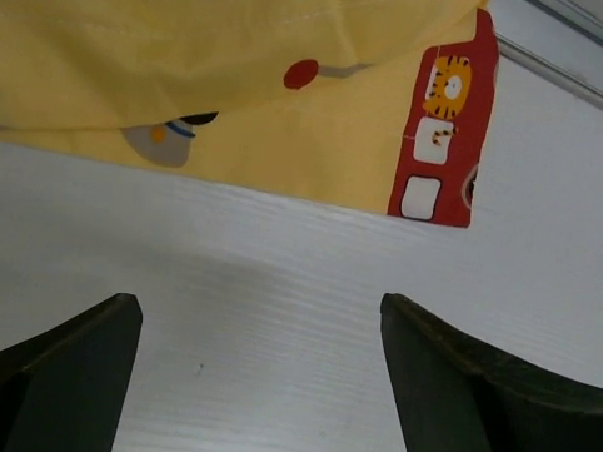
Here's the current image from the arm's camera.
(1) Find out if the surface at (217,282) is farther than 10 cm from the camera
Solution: yes
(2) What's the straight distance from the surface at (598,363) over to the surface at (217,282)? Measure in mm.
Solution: 214 mm
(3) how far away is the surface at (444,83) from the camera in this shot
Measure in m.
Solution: 0.203 m
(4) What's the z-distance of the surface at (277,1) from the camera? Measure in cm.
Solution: 15.1 cm
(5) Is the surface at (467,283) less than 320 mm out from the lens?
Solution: yes
